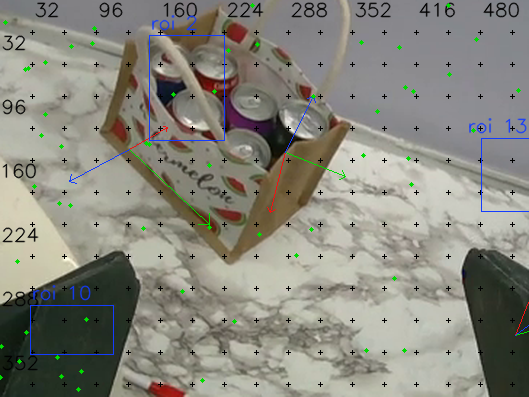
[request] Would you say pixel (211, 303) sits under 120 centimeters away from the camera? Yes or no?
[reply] Yes
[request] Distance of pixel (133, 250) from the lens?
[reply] 62.1 centimeters
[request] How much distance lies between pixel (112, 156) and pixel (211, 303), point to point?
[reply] 20.8 centimeters
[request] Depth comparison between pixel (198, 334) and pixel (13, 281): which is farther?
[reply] Pixel (198, 334)
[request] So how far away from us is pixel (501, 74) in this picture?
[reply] 73.2 centimeters
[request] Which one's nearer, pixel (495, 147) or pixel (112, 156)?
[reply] Pixel (112, 156)
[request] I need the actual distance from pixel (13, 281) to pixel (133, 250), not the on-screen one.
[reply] 29.8 centimeters
